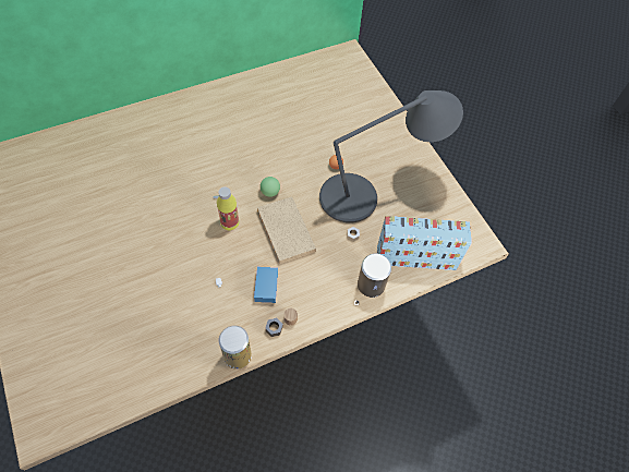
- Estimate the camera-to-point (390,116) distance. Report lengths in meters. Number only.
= 1.34
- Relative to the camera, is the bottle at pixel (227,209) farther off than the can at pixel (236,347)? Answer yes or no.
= Yes
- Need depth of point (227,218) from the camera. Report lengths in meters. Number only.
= 1.48
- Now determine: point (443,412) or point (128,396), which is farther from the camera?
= point (443,412)
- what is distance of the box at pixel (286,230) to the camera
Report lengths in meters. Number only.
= 1.52
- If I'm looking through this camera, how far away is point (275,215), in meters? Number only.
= 1.54
